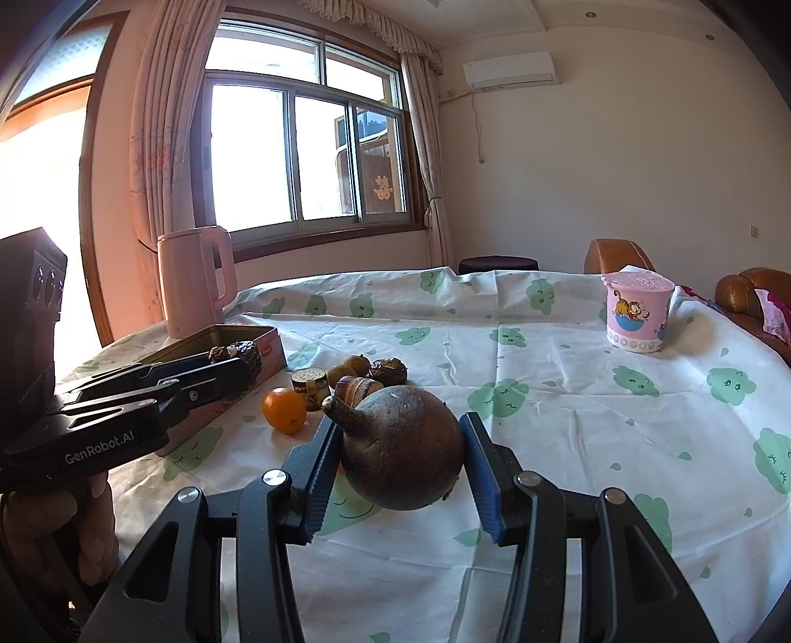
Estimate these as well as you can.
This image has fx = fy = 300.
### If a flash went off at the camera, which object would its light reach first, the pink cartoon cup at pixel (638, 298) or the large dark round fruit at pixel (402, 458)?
the large dark round fruit

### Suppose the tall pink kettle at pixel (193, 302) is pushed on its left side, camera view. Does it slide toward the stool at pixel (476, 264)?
yes

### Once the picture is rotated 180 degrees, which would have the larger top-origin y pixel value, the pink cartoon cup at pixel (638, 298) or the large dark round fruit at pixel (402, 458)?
the pink cartoon cup

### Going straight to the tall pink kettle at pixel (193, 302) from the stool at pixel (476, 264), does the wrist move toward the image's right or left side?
left

